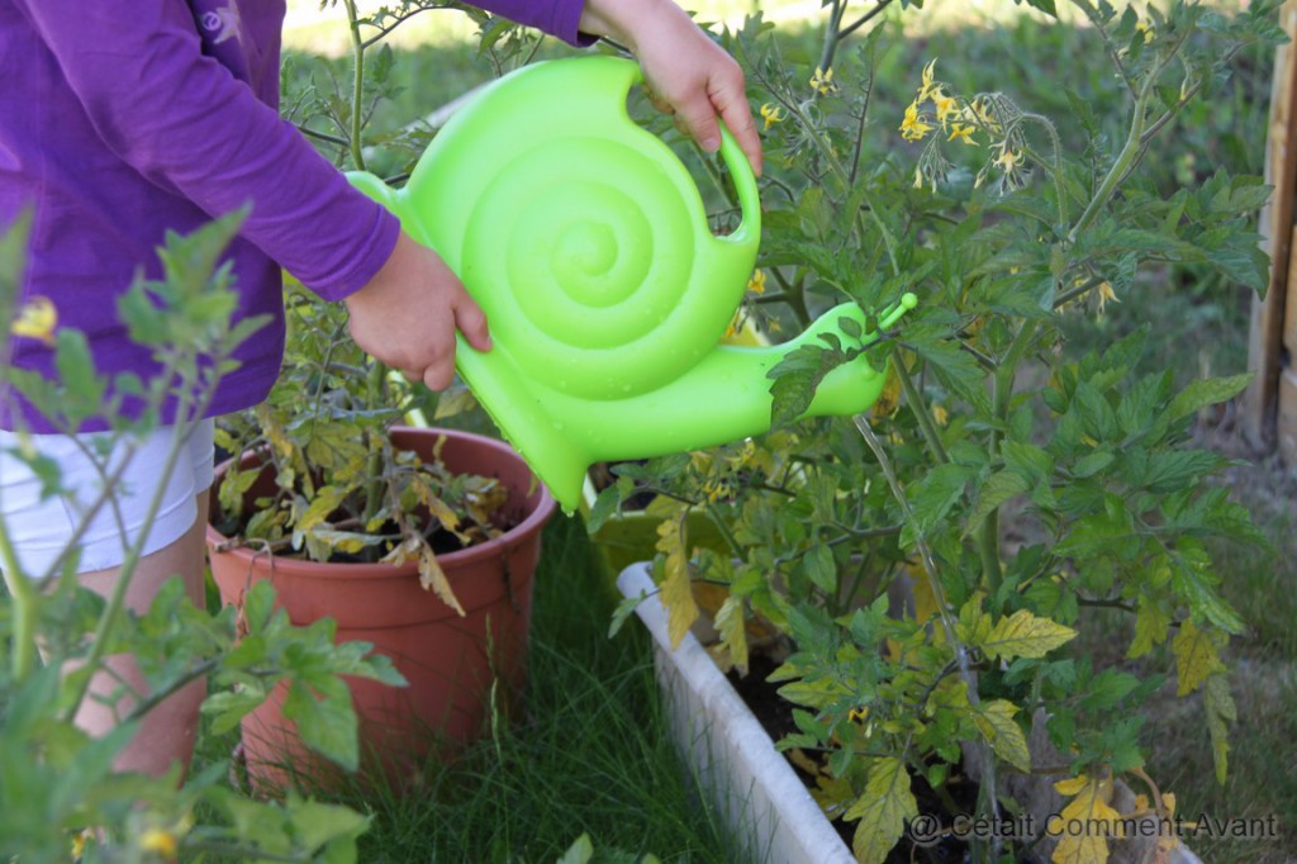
Does the terracotta flower pot surpass 0.4 m in width?
=> no
How far into the scene is the green watering can at [599, 275], counting from the camera?
=> roughly 1.19 m
